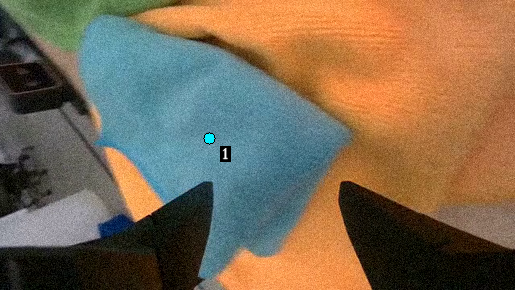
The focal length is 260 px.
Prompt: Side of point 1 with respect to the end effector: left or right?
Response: left

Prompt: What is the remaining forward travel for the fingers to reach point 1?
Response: 2.8 centimetres

